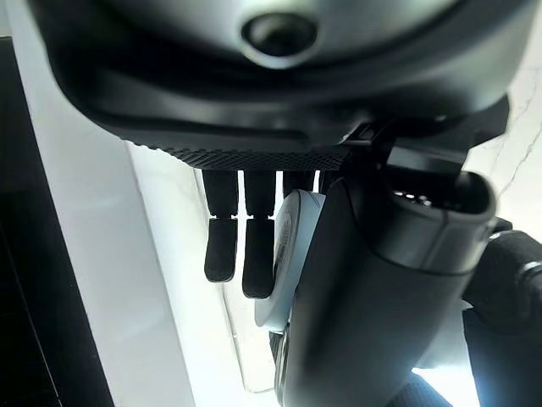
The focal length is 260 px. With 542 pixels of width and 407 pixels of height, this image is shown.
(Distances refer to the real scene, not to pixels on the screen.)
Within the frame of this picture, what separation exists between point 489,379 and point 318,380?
7.2cm

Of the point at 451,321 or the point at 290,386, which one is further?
the point at 451,321

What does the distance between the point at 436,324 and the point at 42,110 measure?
19.1 cm

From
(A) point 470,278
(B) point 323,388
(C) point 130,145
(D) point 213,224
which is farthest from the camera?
(C) point 130,145

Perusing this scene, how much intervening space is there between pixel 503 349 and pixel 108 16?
148mm

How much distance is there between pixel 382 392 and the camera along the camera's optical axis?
0.074 m

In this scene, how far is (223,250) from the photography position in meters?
0.140

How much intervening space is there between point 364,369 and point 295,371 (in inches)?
0.99

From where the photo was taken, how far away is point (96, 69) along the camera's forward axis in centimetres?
4.7

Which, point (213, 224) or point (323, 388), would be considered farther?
point (213, 224)

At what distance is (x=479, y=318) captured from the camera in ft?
0.343

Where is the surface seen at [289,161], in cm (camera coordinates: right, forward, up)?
(0.2, 8.6, 1.7)

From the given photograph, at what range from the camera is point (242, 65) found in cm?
4.8

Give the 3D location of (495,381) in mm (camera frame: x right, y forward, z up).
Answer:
(80, 96, -63)

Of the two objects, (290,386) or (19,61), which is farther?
(19,61)

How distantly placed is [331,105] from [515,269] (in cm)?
9.7

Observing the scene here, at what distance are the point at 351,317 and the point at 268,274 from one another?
74 mm

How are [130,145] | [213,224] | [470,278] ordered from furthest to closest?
[130,145] > [213,224] > [470,278]

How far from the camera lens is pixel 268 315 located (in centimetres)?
12.4

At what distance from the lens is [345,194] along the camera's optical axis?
62 millimetres

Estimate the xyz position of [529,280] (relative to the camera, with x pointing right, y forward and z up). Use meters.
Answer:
(0.090, 0.094, -0.024)

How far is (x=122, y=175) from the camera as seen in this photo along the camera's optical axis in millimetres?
171

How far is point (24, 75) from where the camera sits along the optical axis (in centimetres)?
12.8
